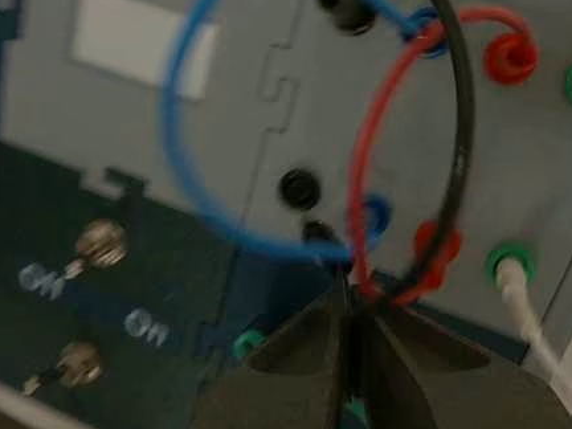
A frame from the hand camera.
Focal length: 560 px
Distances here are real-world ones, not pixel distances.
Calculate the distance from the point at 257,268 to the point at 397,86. 76 mm
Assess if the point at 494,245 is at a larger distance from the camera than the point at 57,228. No.
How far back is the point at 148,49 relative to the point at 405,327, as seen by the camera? Estimated 78 mm.
